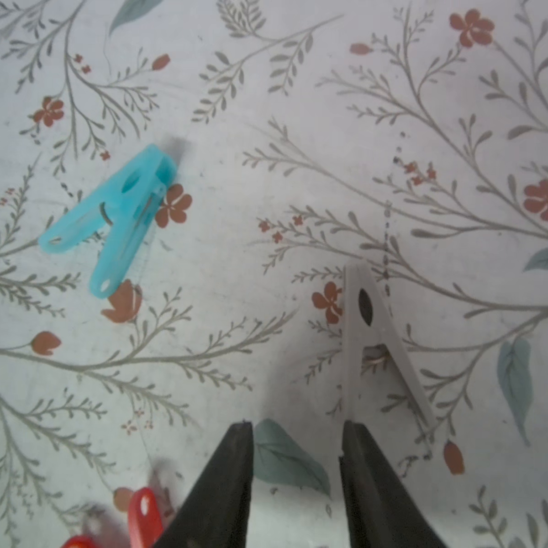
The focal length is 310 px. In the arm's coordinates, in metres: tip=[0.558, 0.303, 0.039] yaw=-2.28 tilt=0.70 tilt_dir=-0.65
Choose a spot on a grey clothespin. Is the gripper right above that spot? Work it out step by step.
Grey clothespin: pixel (371, 341)
Spot straight below the gripper: (299, 432)
Gap right in the picture ≈ 0.026 m
Gap up in the picture ≈ 0.029 m
Picture right, in the arm's axes = (cos(yaw), sin(yaw)) = (cos(-2.28), sin(-2.28)) = (-0.651, -0.759)
Picture up, in the arm's axes = (-sin(yaw), cos(yaw)) = (0.759, -0.651)
Move = gap right × picture right + gap up × picture up = 0.026 × (-0.651, -0.759) + 0.029 × (0.759, -0.651) = (0.005, -0.039) m
New position = tip + move = (0.558, 0.303) + (0.005, -0.039) = (0.563, 0.264) m
Length of the move = √(0.005² + (-0.039)²) = 0.039 m
Lined up (within 0.02 m)? 0.039 ≥ 0.02, so no
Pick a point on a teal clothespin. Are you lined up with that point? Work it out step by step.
Teal clothespin: pixel (120, 213)
Spot straight below the gripper: (299, 432)
Gap right in the picture ≈ -0.065 m
Gap up in the picture ≈ 0.072 m
Picture right, in the arm's axes = (cos(yaw), sin(yaw)) = (cos(-2.28), sin(-2.28)) = (-0.651, -0.759)
Picture up, in the arm's axes = (-sin(yaw), cos(yaw)) = (0.759, -0.651)
Move = gap right × picture right + gap up × picture up = -0.065 × (-0.651, -0.759) + 0.072 × (0.759, -0.651) = (0.097, 0.002) m
New position = tip + move = (0.558, 0.303) + (0.097, 0.002) = (0.655, 0.305) m
Length of the move = √(0.097² + 0.002²) = 0.097 m
Lined up (within 0.02 m)? 0.097 ≥ 0.02, so no
